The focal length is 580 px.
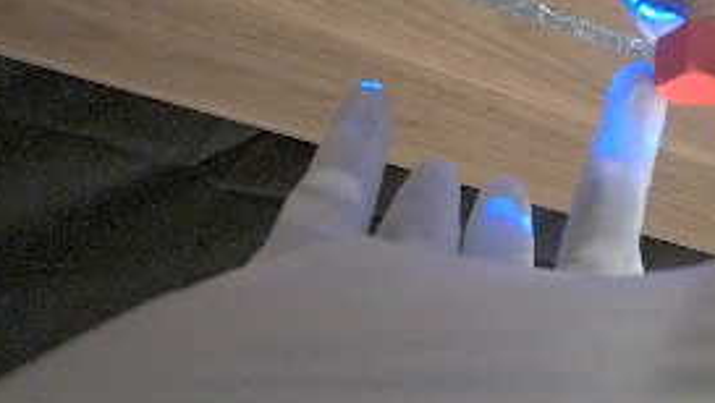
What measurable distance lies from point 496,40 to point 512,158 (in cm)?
15.3

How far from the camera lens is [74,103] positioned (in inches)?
23.69

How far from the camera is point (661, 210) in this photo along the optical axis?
1.782ft

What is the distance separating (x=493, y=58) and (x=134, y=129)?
13.26 inches

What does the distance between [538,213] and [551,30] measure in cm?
26.5

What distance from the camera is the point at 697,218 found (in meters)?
0.539

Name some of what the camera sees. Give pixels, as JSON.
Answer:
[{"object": "screw", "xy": [700, 56]}]

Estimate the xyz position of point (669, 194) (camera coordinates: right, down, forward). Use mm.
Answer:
(301, -8, 512)

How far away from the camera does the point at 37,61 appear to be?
1.955 ft

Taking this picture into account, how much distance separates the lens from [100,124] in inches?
23.57

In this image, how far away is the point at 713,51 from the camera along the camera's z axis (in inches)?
4.91

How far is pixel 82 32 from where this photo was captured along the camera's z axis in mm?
536

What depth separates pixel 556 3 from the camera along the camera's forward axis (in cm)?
35.3

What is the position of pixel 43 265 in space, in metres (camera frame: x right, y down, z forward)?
(-0.235, 0.050, 0.565)

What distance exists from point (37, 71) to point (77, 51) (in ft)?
0.200
